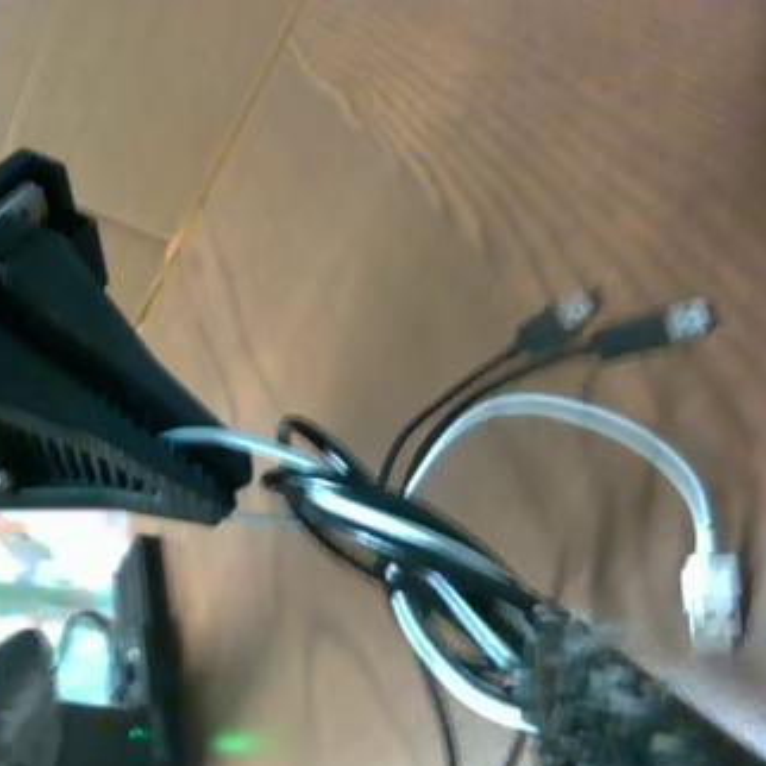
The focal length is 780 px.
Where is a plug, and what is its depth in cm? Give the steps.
Location: (710, 574)
Opposite edges: (711, 553), (711, 650)
Apparent size = 650 - 553 = 97 px
Real size ≈ 3.1 cm
Distance from the camera = focal length * real size / apparent size = 780 * 3.1 / 97 = 24.9 cm
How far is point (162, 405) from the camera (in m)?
0.185
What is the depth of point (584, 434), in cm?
31.8
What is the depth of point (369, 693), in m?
0.391
